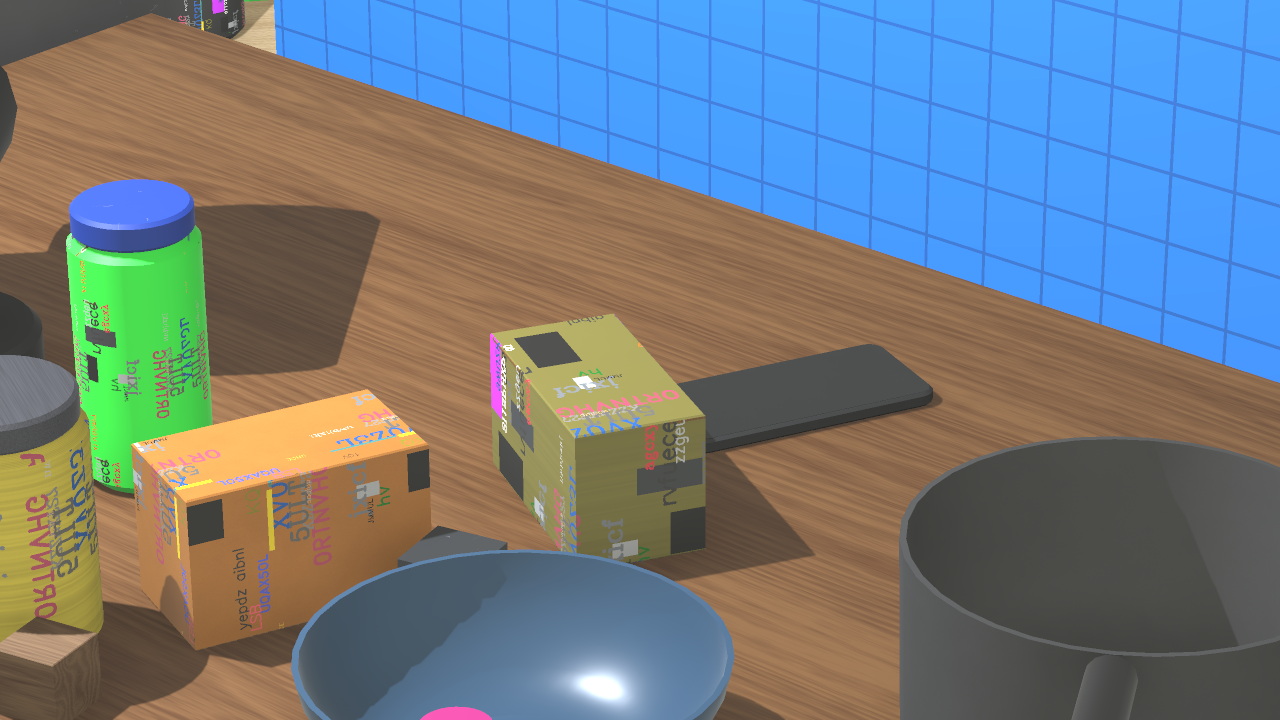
Is the box at pixel (276, 513) or pixel (565, 36) the nearer one? the box at pixel (276, 513)
Is the jar at pixel (137, 319) or pixel (1246, 686) the nearer one? pixel (1246, 686)
Is the phone at pixel (804, 395) or pixel (811, 85) the nearer one? the phone at pixel (804, 395)
Is pixel (188, 631) or pixel (693, 130) the nearer one? pixel (188, 631)
distance from camera to pixel (679, 474)? 6.1 ft
Let me know the depth of pixel (577, 652). 5.8 ft
